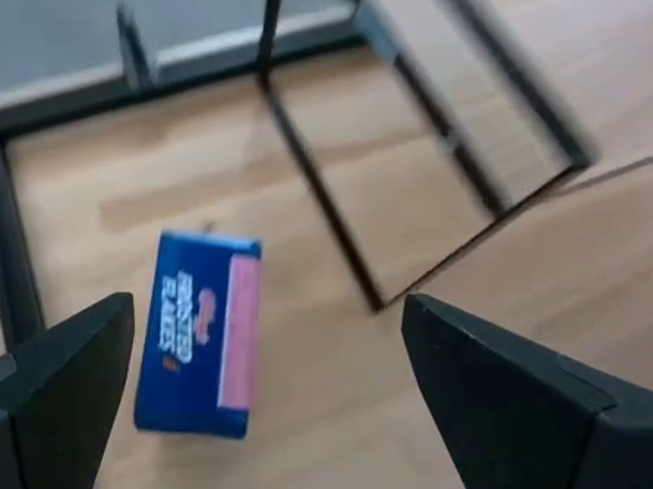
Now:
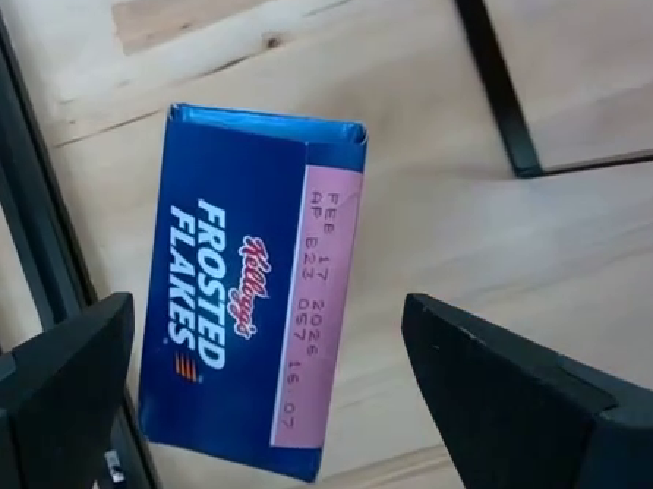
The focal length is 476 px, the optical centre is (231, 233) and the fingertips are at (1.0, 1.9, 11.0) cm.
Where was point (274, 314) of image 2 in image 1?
[218, 329]
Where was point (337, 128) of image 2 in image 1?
[247, 242]
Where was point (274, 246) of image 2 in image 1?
[217, 300]
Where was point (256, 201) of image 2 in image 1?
[208, 272]
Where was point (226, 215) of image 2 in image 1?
[192, 279]
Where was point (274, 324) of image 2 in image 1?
[218, 334]
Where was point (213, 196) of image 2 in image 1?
[186, 270]
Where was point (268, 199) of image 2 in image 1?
[214, 275]
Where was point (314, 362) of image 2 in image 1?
[242, 355]
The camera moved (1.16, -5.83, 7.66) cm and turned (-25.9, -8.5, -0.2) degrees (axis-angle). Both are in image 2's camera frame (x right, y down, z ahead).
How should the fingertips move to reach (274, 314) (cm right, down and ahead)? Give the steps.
In image 1: (218, 329)
Lens distortion: small
With the camera's turn undone = (218, 329) rotated by (25.9, 8.5, 0.2) degrees = (290, 109)
Shift in y = 109 - 314 = -205 px
Pixels from centre = 109 - 233 = -124 px
Depth = (focal length * move down - pixels from centre * move ahead) / shift = (476 * (-5.83) - (-124) * 7.66) / (-205) = (-2775.08 - (-949.84)) / (-205) = -1825.24 / (-205) = 8.9 cm
Right of the camera = (x - centre x) * depth / focal length = (274 - 231) * 8.9 / 476 = 0.8 cm
Down from the camera = (y - centre y) * depth / focal length = (314 - 233) * 8.9 / 476 = 1.5 cm
From the fingertips = (right, down, depth) - fingertips = (0.8, 1.5, 8.9) - (1.0, 1.9, 11.0) = (-0.2, -0.4, -2.1) cm
Between the fingers? maybe
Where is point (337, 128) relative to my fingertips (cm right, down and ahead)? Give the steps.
In image 1: (247, 242)
Lens distortion: small
With the camera's turn undone = (247, 242) rotated by (25.9, 8.5, 0.2) degrees = (326, 11)
Shift in y = 11 - 128 = -117 px
Pixels from centre = 11 - 233 = -222 px
Depth = (focal length * move down - pixels from centre * move ahead) / shift = (476 * (-5.83) - (-222) * 7.66) / (-117) = (-2775.08 - (-1700.52)) / (-117) = -1074.56 / (-117) = 9.2 cm
Right of the camera = (x - centre x) * depth / focal length = (337 - 231) * 9.2 / 476 = 2.0 cm
Down from the camera = (y - centre y) * depth / focal length = (128 - 233) * 9.2 / 476 = -2.0 cm
From the fingertips = (right, down, depth) - fingertips = (2.0, -2.0, 9.2) - (1.0, 1.9, 11.0) = (1.0, -3.9, -1.8) cm
Between the fingers? no
